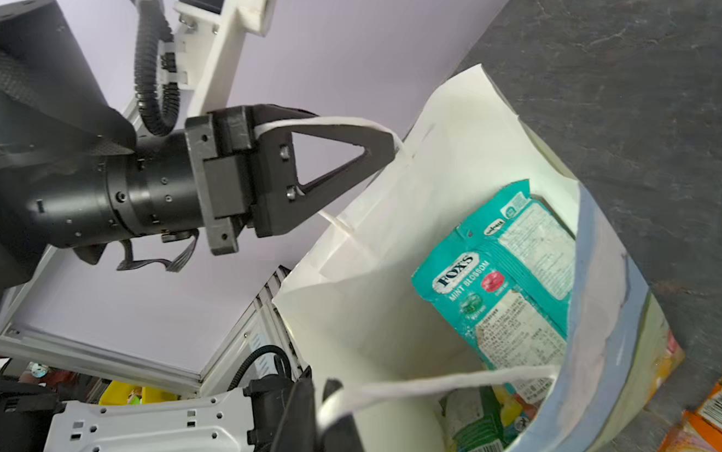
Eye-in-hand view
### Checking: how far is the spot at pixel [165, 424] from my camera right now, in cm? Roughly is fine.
approx. 37 centimeters

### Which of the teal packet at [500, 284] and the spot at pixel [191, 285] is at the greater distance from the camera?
the spot at pixel [191, 285]

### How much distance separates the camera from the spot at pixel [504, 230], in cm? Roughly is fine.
approx. 26 centimeters

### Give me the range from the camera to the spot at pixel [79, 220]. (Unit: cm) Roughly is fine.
approx. 18 centimeters

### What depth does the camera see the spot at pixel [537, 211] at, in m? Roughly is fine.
approx. 0.25 meters

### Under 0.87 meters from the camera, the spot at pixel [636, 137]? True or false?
true

